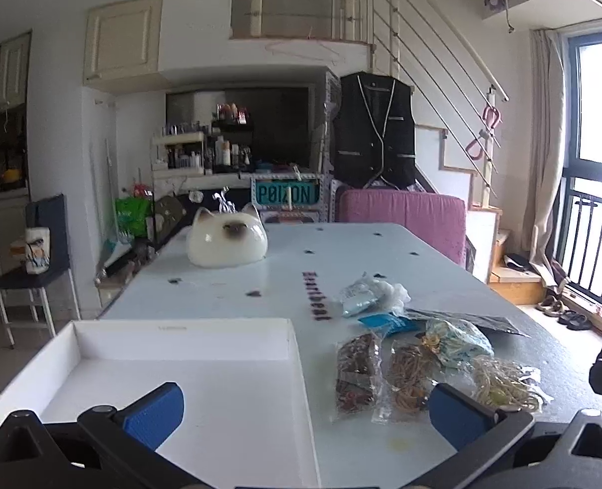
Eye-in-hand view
(1) Farther one, the spot at pixel (244, 160) or the spot at pixel (138, 463)? Return JSON.
Solution: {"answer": "spot at pixel (244, 160)"}
(2) What's the straight distance from the spot at pixel (292, 470) over to the spot at pixel (138, 463) in metres? Return JSON.
Solution: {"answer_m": 0.223}
(3) What distance separates the spot at pixel (292, 470) from the camera in metres? Return JSON.
Solution: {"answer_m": 0.243}
(4) Where along the depth axis is the spot at pixel (122, 15), counting from the camera in metres? Return JSON.
Solution: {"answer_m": 1.671}
(5) Which is more close to camera, the spot at pixel (260, 398) or the spot at pixel (572, 328)? Return JSON.
Solution: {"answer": "spot at pixel (260, 398)"}
